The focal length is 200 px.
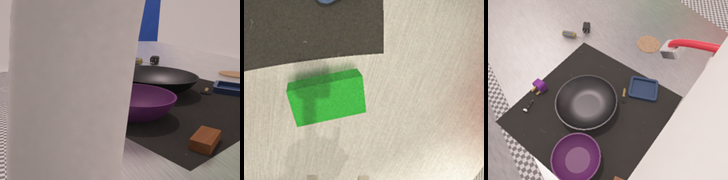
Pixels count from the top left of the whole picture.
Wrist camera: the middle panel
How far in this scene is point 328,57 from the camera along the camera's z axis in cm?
24.0

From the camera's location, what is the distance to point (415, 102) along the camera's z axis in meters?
0.30

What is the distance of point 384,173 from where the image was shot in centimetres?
35.3

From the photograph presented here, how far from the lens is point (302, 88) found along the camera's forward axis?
0.22 metres

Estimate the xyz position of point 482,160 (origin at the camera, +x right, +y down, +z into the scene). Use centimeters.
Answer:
(30.7, 16.5, 43.8)

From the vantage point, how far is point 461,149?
1.267ft

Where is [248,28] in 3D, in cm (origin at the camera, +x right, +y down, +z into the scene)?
(-12.6, -7.5, 19.9)

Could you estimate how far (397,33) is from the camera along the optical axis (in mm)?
251

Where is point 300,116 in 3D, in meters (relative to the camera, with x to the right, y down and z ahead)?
(-0.075, 0.030, 0.232)

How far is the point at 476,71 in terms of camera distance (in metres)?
0.31

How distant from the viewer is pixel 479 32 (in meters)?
0.28

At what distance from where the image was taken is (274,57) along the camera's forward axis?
0.727 feet
